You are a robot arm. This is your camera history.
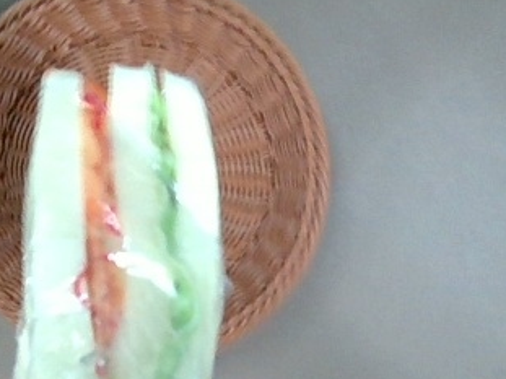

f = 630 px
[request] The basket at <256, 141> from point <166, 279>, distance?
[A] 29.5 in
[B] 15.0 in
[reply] B
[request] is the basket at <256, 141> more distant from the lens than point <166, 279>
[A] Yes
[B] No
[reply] A
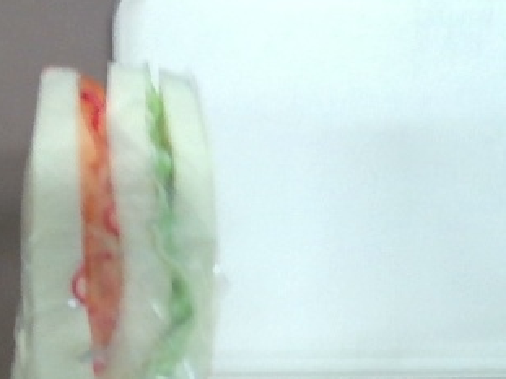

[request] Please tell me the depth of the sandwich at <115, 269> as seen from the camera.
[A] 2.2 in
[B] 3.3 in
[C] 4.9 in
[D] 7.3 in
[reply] C
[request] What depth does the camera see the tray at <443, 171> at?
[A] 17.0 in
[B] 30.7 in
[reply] A
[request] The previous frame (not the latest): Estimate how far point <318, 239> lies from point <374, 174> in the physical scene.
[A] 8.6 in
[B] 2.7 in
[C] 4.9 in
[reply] B
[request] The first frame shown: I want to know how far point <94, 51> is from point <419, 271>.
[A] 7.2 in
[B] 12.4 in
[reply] B
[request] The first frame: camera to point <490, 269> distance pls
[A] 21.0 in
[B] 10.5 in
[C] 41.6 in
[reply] A
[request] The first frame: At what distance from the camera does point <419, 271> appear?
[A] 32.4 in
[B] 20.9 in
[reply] B
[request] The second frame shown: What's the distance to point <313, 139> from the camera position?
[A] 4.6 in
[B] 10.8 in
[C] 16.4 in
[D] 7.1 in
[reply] C
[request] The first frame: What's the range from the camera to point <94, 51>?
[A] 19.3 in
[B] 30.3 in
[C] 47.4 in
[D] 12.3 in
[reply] A
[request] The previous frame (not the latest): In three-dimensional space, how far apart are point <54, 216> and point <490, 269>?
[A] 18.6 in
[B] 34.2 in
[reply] A
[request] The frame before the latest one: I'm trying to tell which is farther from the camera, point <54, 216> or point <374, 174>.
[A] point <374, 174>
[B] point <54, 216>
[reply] A
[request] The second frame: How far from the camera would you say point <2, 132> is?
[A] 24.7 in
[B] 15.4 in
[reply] B
